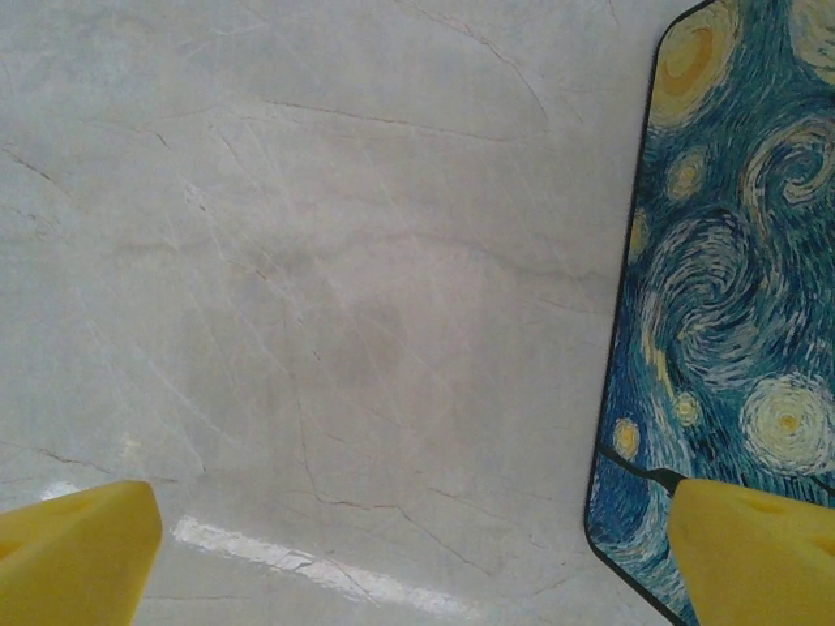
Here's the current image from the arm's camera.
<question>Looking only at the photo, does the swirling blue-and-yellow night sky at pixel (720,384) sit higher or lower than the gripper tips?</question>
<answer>higher</answer>
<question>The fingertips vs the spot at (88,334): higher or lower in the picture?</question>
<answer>lower</answer>
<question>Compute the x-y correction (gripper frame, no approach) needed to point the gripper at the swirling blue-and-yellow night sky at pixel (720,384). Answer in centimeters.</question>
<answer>11.1cm to the right; 3.0cm down</answer>
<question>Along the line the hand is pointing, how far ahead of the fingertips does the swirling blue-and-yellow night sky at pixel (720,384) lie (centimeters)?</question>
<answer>8.4cm</answer>
